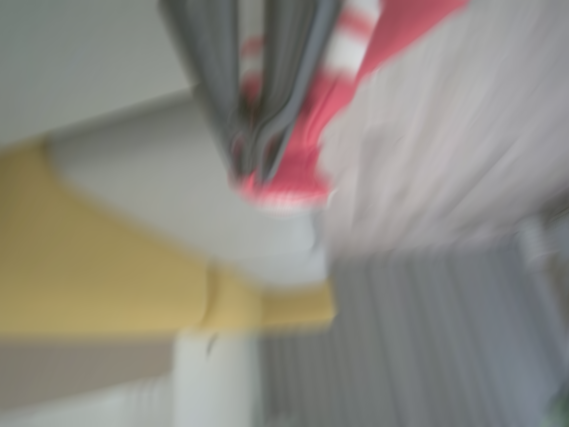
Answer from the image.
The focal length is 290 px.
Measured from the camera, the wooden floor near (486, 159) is 1.6 metres away.
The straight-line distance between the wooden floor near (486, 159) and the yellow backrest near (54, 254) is 1.9 metres.
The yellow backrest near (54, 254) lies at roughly 0.7 metres from the camera.
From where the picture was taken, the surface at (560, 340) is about 3.0 metres away.
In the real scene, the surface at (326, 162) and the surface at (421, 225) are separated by 1.5 metres, point to point.
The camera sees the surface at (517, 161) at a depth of 1.6 metres.
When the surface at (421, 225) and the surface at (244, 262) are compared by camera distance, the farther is the surface at (421, 225).
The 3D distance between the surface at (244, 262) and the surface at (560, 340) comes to 3.4 metres.
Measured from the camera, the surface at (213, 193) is 0.7 metres away.
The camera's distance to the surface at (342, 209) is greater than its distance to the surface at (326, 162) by 0.6 metres.
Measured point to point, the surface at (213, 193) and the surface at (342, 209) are 1.4 metres apart.
